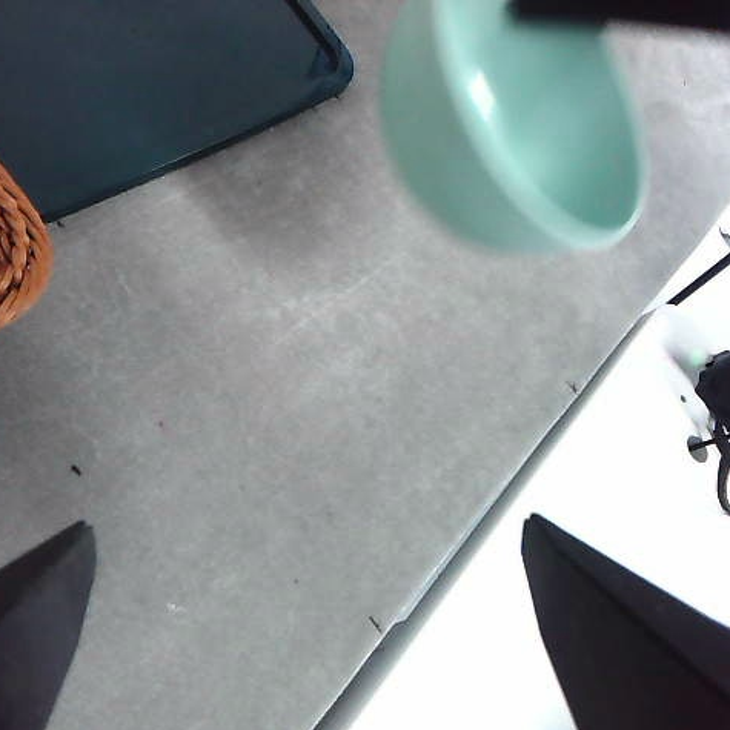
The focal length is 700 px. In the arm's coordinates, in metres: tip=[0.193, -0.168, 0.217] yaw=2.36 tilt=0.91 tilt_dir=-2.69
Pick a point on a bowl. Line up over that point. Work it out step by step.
Bowl: pixel (515, 125)
Where the gripper would land: (126, 653)
Offset right in the image ≈ 0.132 m
Offset up in the image ≈ 0.221 m
Image right, in the arm's axes = (cos(yaw), sin(yaw)) = (cos(2.36), sin(2.36)) = (-0.710, 0.704)
Image up, in the arm's axes = (-sin(yaw), cos(yaw)) = (-0.704, -0.710)
Move = offset right × image right + offset up × image up = 0.132 × (-0.710, 0.704) + 0.221 × (-0.704, -0.710) = (-0.249, -0.064) m
New position = tip + move = (0.193, -0.168) + (-0.249, -0.064) = (-0.056, -0.232) m
Distance to move = √((-0.249)² + (-0.064)²) = 0.257 m
Lined up before the move (within 0.02 m)? 0.257 ≥ 0.02, so no
